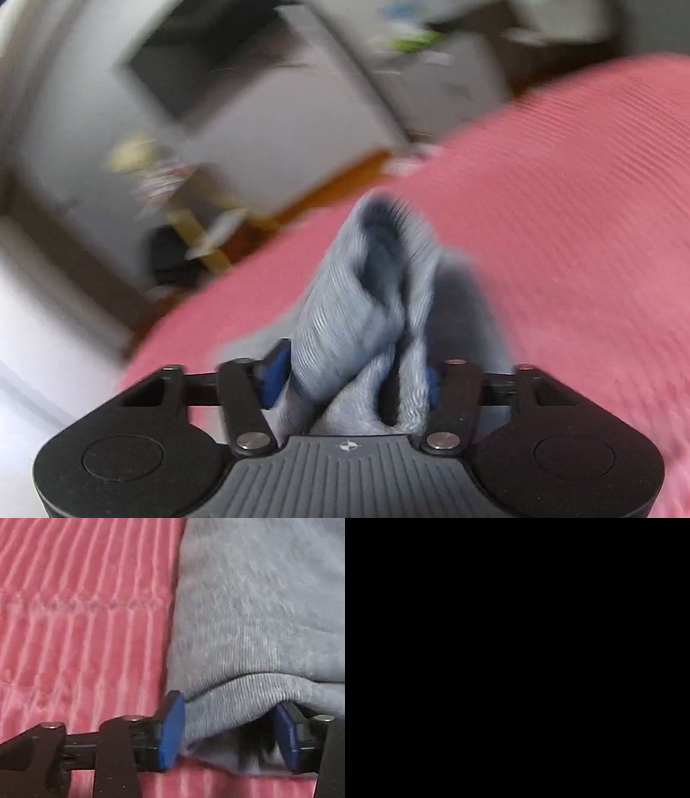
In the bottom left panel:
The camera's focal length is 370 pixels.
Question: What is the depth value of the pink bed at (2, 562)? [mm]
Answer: 224 mm

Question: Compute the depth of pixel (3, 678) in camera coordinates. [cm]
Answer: 18.0 cm

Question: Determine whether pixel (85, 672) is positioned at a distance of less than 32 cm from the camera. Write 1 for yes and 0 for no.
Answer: 1

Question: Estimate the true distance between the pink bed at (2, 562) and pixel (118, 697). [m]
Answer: 0.123 m

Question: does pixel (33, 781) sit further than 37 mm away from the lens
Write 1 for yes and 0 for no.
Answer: 1

